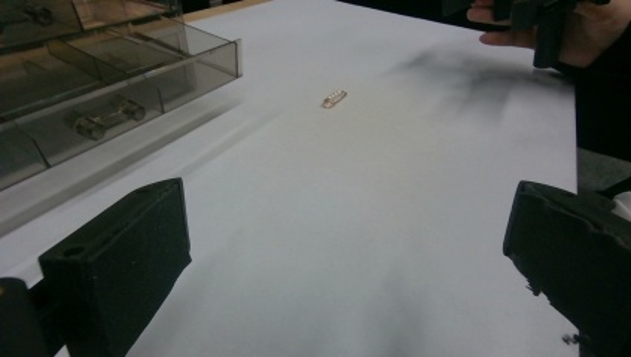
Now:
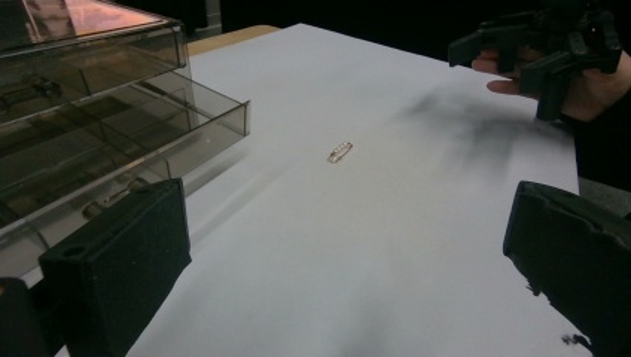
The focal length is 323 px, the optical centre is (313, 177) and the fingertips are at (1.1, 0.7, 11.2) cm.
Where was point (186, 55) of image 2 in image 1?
out of view
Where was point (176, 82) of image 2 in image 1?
[169, 27]
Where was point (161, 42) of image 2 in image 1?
out of view
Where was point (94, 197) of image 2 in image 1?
[85, 113]
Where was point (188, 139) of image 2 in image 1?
[177, 69]
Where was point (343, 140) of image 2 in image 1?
[337, 89]
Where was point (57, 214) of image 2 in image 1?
[47, 123]
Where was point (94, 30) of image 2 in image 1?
out of view
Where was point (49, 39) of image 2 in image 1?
out of view
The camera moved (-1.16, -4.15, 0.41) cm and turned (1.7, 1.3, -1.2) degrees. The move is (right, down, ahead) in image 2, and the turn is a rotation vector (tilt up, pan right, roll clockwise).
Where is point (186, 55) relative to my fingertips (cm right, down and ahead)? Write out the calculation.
Match in image 1: out of view, so can't triangulate
Depth by eye ≈ 25.6 cm
Right of the camera ≈ -10.2 cm
Down from the camera ≈ -9.8 cm
Offset = (right, down, depth) − fingertips = (-10.2, -9.8, 25.6) − (1.1, 0.7, 11.2) = (-11.3, -10.5, 14.4) cm
Between the fingers? no
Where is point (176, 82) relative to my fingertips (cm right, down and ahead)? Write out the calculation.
Match in image 1: (169, 27)
Lens distortion: small
With the camera's turn undone = (169, 27) rotated by (-1.7, -1.3, 1.2) degrees = (165, 34)
Disparity in y = 34 − 82 = -48 px
Pixels from centre = 34 − 177 = -143 px
Depth = (focal length × move down − pixels from centre × move ahead) / disparity = (323 × (-4.15) − (-143) × 0.41) / (-48) = (-1340.45 − (-58.63)) / (-48) = -1281.82 / (-48) = 26.7 cm
Right of the camera = (x − centre x) × depth / focal length = (176 − 313) × 26.7 / 323 = -11.3 cm
Down from the camera = (y − centre y) × depth / focal length = (82 − 177) × 26.7 / 323 = -7.9 cm
Offset = (right, down, depth) − fingertips = (-11.3, -7.9, 26.7) − (1.1, 0.7, 11.2) = (-12.4, -8.6, 15.5) cm
Between the fingers? no
